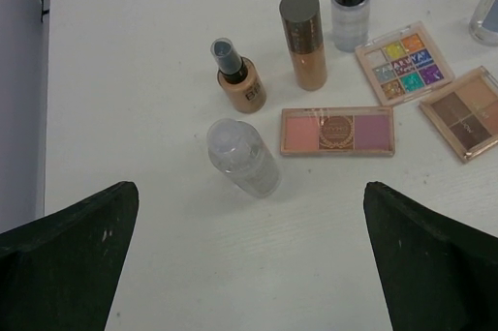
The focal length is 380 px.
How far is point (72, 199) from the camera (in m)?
0.396
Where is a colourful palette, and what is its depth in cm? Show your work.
Location: (404, 65)
Opposite edges: (370, 81), (437, 48)
Apparent span = √((437 − 370)² + (81 − 48)²) = 75 px
True span ≈ 7.2 cm
Depth = focal length × true span ÷ apparent span = 380 × 7.2 ÷ 75 = 36.5 cm
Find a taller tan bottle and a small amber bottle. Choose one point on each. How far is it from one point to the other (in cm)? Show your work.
Taller tan bottle: pixel (298, 8), depth ≈ 27.7 cm
Small amber bottle: pixel (238, 79), depth ≈ 33.5 cm
Gap across the image ≈ 6.4 cm
Depth gap = 33.5 − 27.7 = 5.8 cm
Straight-line distance = √(gap across the image² + depth gap²) = √(6.4² + 5.8²) = 8.6 cm
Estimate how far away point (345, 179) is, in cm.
34.5
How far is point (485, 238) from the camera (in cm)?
8.7
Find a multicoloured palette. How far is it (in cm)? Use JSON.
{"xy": [476, 114], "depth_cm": 33.5}
